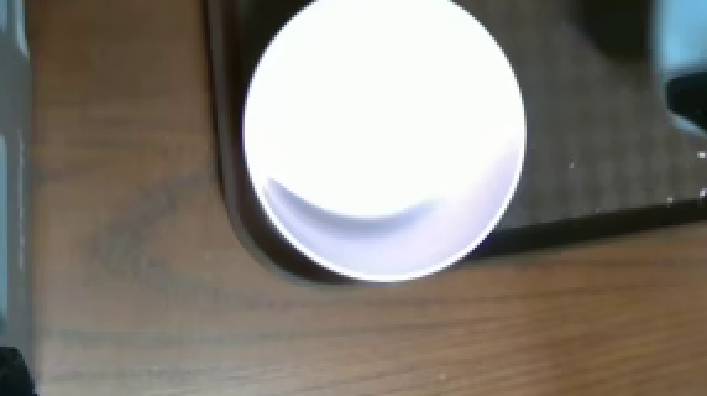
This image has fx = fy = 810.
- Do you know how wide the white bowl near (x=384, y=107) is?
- Approx. 12 cm.
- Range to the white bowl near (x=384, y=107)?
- Approx. 36 cm.
